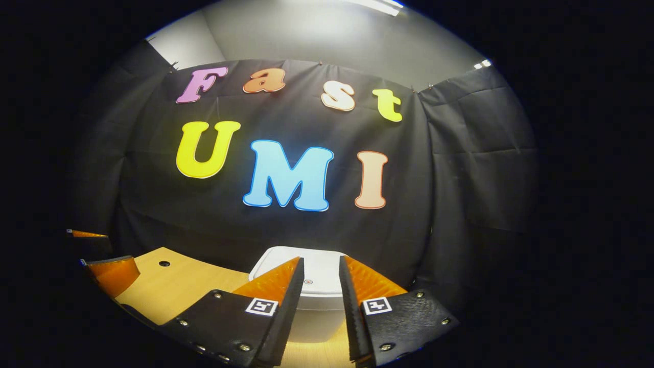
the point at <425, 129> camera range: 31.3 inches
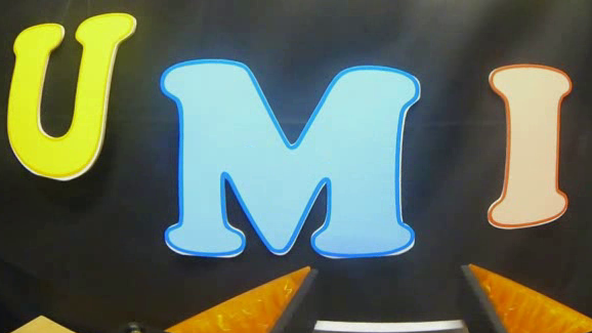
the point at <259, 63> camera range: 15.9 inches
